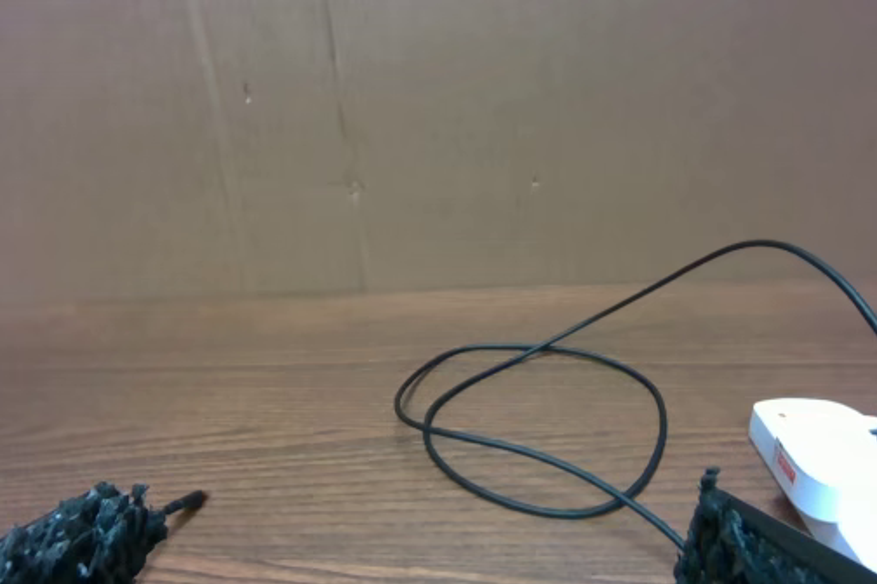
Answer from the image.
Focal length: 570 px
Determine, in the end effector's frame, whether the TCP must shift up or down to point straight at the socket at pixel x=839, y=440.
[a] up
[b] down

b

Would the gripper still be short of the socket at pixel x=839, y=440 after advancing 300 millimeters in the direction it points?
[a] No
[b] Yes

a

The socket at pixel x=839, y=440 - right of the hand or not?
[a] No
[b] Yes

b

